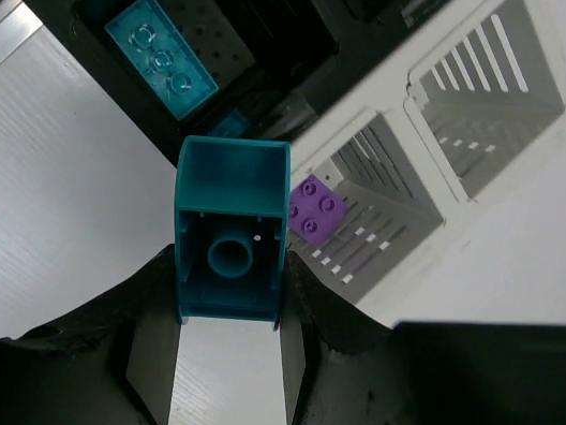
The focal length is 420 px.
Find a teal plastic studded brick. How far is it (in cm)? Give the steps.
Pixel: (231, 229)
Endpoints: (227, 318), (233, 139)
Span in the image = √((233 - 227)² + (318 - 139)²) = 179 px
Actual span ≈ 5.9 cm
Distance from the camera = focal length · actual span / span in the image = 420 · 5.9 / 179 = 13.8 cm
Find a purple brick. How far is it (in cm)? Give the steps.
Pixel: (315, 211)
Endpoints: (296, 232), (330, 190)
Span in the image = √((330 - 296)² + (232 - 190)²) = 54 px
Actual span ≈ 3.1 cm
Distance from the camera = focal length · actual span / span in the image = 420 · 3.1 / 54 = 24.1 cm
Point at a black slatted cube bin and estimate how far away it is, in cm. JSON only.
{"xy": [108, 87], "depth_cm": 15.6}
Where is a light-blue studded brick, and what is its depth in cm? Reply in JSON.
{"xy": [160, 55], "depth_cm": 23.7}
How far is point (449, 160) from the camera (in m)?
0.264
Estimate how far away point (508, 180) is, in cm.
22.5
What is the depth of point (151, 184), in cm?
29.8
